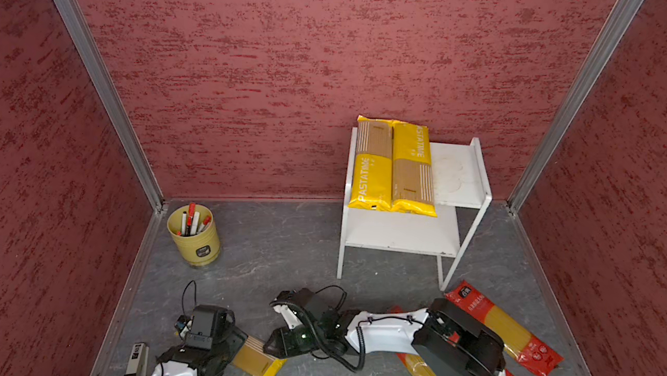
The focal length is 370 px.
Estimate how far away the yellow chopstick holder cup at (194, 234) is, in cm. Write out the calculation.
Real span ~ 17.1 cm
Edges: (184, 204), (204, 264)
Span in the image = sqrt((204 - 184)**2 + (264 - 204)**2) = 63 px
Depth = focal length * real span / span in the image = 370 * 17.1 / 63 = 100.4 cm
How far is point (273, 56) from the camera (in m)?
0.889
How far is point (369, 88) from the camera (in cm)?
95.3
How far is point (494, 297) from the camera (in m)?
1.017
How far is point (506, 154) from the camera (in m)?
1.123
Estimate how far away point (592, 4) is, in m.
0.820
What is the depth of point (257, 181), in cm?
121.0
